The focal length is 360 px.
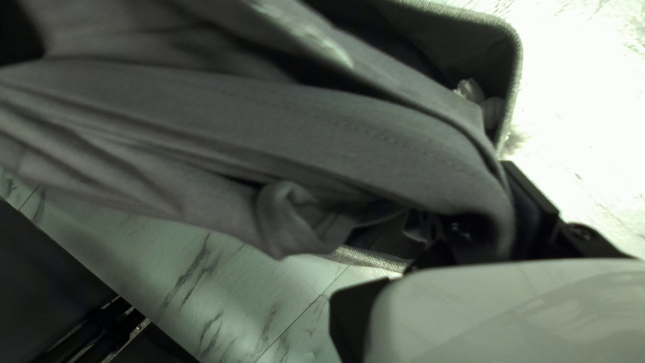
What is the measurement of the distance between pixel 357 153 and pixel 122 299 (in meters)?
0.420

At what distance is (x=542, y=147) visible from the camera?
1.225 ft

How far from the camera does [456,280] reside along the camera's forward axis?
75mm

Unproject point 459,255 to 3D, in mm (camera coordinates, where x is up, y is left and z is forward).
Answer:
(-18, -38, 101)

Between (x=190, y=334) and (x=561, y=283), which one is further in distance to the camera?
(x=190, y=334)

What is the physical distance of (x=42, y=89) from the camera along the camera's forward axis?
106 mm

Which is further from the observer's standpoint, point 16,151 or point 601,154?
point 601,154

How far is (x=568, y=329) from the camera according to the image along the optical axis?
0.064 meters

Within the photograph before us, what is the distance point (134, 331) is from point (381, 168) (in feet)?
1.400

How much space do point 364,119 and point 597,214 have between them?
0.395 meters

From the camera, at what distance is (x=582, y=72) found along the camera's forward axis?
0.362m

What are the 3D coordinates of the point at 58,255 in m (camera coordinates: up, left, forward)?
(-0.073, 0.295, 0.402)

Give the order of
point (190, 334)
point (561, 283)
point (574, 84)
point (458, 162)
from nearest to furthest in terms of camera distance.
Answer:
point (561, 283) → point (458, 162) → point (574, 84) → point (190, 334)

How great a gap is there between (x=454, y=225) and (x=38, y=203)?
1.486 ft

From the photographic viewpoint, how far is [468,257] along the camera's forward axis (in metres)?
0.100

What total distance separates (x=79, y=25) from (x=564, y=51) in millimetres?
409

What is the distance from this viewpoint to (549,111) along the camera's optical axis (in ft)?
1.208

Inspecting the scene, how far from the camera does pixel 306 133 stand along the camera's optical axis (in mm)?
103

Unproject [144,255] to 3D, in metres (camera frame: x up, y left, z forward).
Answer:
(-0.073, 0.199, 0.402)

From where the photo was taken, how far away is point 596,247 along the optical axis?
0.104 m

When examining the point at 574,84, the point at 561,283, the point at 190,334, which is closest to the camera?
the point at 561,283

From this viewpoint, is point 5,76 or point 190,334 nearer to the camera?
point 5,76
